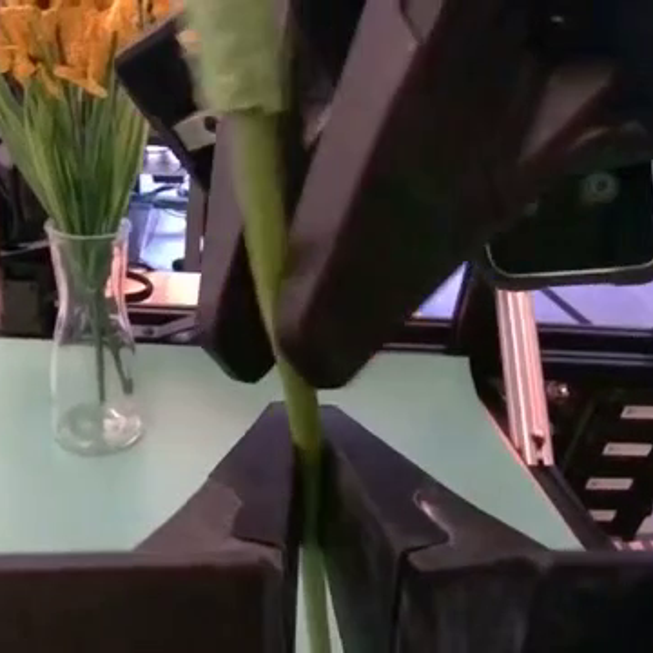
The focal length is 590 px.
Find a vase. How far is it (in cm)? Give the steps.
Pixel: (97, 423)
Endpoints: (52, 341), (132, 336)
Size in pixels = sqrt((132 - 52)^2 + (341 - 336)^2) = 80 px
Physical size: about 4.5 cm
Distance from the camera = focal length * physical size / size in pixels = 590 * 4.5 / 80 = 33.2 cm
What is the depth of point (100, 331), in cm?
33.6
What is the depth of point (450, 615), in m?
0.047
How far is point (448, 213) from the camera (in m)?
0.079
